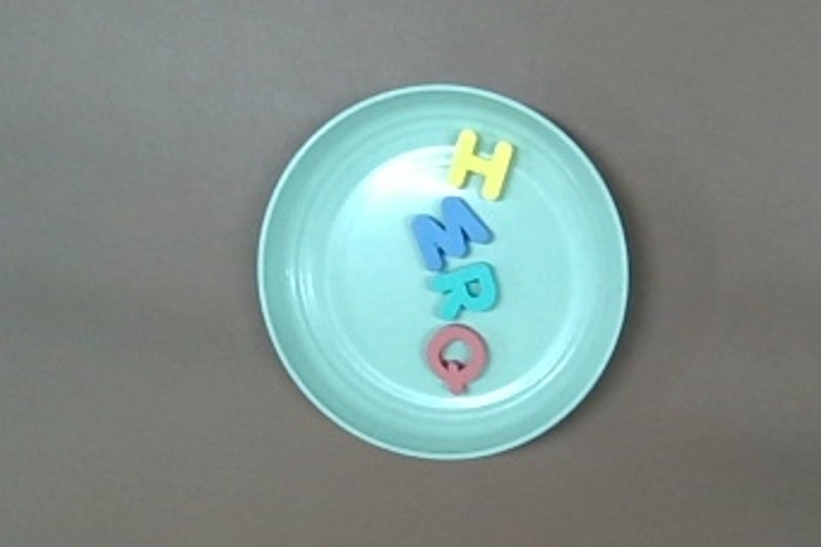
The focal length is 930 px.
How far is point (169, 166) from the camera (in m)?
0.53
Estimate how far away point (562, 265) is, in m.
0.50
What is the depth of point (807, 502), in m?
0.52
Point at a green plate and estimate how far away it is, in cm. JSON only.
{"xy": [315, 301], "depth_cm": 51.8}
